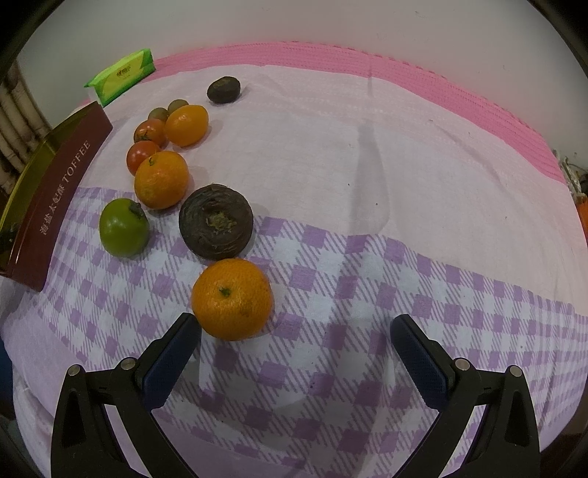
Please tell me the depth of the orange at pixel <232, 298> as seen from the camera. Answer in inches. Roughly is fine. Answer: 3 inches, roughly.
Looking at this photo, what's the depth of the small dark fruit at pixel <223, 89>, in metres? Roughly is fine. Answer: 0.18 metres from the camera.
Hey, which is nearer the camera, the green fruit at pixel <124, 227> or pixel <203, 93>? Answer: The green fruit at pixel <124, 227> sits closer.
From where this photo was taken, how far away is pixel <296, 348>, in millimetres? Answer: Looks like 105 millimetres.
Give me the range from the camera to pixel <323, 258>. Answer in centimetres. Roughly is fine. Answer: The depth is 12 centimetres.
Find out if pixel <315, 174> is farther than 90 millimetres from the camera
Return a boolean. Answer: True
